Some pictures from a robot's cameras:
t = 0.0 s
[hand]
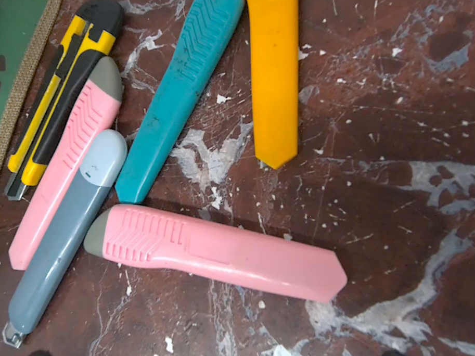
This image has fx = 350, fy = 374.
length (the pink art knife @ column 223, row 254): 15 cm
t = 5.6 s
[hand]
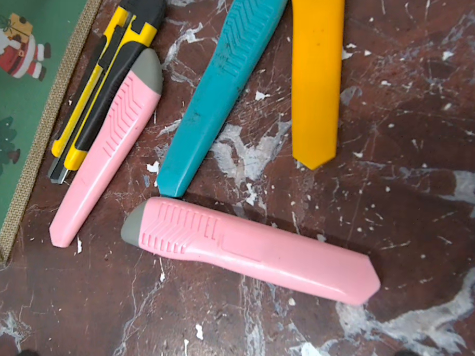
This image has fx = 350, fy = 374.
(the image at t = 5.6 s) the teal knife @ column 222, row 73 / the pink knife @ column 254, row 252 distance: 10 cm
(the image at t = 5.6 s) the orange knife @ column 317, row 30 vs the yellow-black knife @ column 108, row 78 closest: The orange knife
